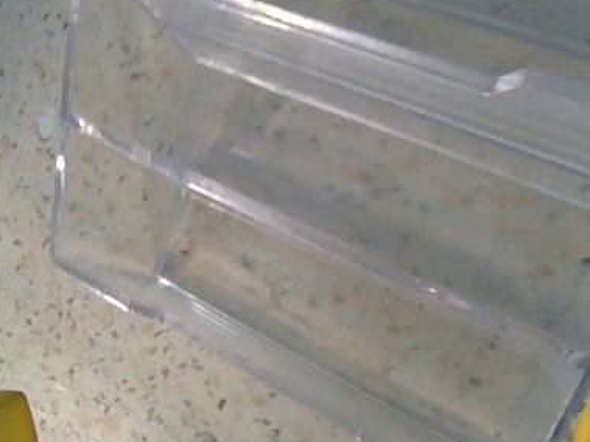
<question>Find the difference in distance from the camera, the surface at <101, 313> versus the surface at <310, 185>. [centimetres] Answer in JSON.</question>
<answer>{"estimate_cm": 3.6}</answer>
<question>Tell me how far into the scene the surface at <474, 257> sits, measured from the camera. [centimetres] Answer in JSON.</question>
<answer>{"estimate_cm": 13.7}</answer>
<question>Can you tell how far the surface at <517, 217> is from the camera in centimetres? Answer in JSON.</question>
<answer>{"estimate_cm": 13.2}</answer>
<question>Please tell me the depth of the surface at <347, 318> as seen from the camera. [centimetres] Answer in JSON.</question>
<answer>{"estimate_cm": 15.3}</answer>
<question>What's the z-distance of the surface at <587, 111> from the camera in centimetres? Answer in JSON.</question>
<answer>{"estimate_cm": 12.3}</answer>
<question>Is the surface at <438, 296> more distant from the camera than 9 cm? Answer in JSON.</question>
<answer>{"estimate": true}</answer>
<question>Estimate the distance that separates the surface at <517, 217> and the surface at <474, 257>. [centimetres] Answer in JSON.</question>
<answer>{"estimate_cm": 1.3}</answer>
